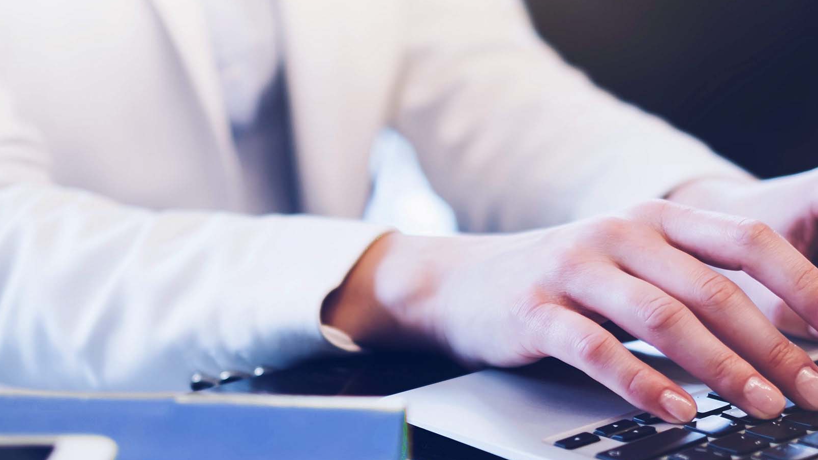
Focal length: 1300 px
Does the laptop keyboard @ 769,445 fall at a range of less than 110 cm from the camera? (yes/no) yes
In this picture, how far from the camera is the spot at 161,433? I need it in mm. 450
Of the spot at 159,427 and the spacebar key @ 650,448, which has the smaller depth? spot at 159,427
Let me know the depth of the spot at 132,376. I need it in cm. 76.2
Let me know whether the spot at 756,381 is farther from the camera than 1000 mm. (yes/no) no
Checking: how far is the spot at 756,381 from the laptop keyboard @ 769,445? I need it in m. 0.053
